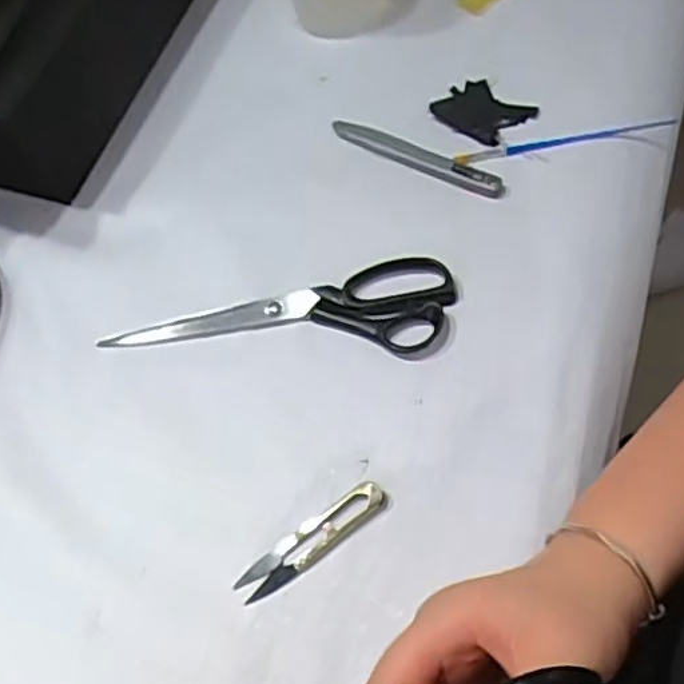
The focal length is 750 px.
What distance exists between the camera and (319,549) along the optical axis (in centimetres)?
44.7

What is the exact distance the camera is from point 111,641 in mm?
440

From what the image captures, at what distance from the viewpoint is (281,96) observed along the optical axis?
0.63m

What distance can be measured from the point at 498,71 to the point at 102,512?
0.62 meters

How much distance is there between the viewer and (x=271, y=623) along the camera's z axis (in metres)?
0.43

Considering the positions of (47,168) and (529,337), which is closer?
(529,337)

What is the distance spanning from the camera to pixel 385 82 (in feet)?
2.04

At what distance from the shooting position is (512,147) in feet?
1.84

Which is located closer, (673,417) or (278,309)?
(673,417)

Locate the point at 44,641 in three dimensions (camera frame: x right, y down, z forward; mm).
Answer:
(-173, 176, 447)

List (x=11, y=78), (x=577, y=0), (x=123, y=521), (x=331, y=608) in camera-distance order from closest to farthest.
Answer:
(x=331, y=608), (x=123, y=521), (x=11, y=78), (x=577, y=0)

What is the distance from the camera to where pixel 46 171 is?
61.2 cm

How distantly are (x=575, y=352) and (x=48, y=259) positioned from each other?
38.7cm

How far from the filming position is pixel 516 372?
0.49 meters

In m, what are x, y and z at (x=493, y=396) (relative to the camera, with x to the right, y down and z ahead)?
(0.100, 0.036, 0.484)

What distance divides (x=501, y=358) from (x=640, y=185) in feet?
0.61

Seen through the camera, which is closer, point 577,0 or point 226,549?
point 226,549

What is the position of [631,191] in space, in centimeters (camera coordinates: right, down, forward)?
(21.7, -11.3, 55.3)

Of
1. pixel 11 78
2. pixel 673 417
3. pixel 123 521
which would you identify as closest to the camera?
pixel 673 417

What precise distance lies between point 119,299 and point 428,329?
0.22m

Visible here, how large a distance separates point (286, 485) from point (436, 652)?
0.20m

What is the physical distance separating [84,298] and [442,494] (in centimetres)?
29.5

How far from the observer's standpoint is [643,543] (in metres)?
0.33
